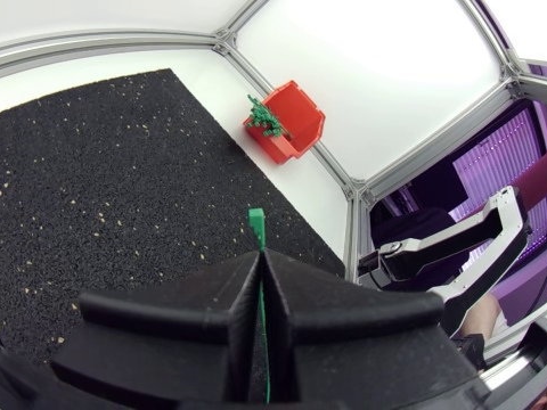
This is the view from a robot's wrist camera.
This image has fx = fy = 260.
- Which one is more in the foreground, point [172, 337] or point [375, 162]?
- Point [172, 337]
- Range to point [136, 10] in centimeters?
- Approx. 35.3 cm
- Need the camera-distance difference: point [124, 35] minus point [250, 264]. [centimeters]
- Approx. 27.6 cm
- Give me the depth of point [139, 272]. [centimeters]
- Approx. 23.7 cm
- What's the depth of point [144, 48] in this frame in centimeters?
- Approx. 43.3 cm
